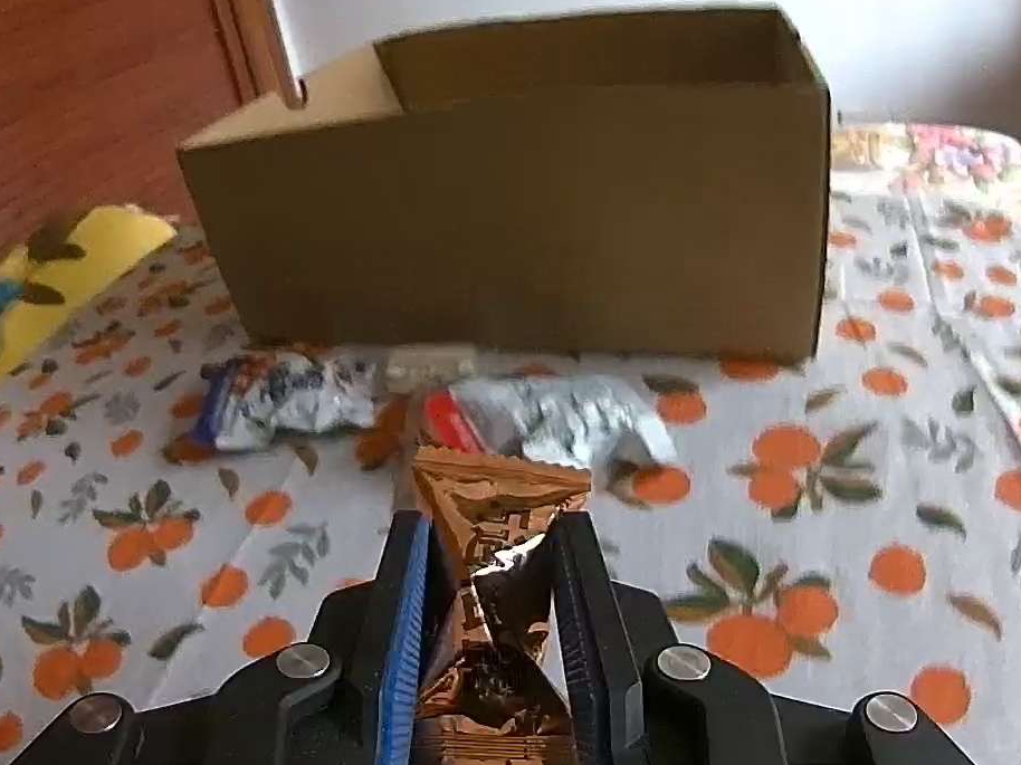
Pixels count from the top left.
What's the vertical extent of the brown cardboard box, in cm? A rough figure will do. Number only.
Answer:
12
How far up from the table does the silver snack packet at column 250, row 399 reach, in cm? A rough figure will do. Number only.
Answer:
2
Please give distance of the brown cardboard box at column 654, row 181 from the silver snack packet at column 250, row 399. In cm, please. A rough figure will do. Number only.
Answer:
20
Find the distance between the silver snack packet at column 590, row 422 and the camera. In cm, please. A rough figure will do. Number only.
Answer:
25
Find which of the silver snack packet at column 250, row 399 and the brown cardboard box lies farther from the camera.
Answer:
silver snack packet
